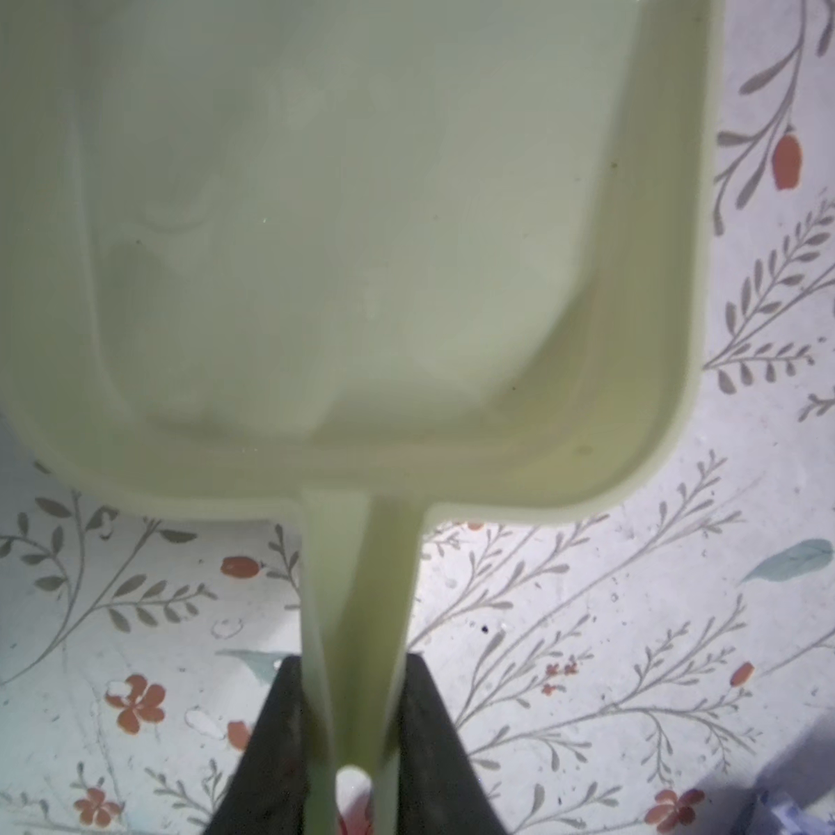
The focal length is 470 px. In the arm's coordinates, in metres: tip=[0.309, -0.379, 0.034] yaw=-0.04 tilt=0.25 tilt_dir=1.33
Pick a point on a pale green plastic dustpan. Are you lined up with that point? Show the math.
Pale green plastic dustpan: at (346, 239)
Where the gripper would land: (346, 685)
Gap right in the image ≈ 0.001 m
Gap up in the image ≈ 0.082 m
Image right, in the arm's axes = (cos(yaw), sin(yaw)) = (cos(-0.04), sin(-0.04)) = (0.999, -0.040)
Image up, in the arm's axes = (-sin(yaw), cos(yaw)) = (0.040, 0.999)
Move = gap right × image right + gap up × image up = 0.001 × (0.999, -0.040) + 0.082 × (0.040, 0.999) = (0.004, 0.082) m
Target = tip + move = (0.309, -0.379) + (0.004, 0.082) = (0.313, -0.297) m
Length of the move = √(0.004² + 0.082²) = 0.082 m
Lined up (within 0.02 m)? 0.082 ≥ 0.02, so no
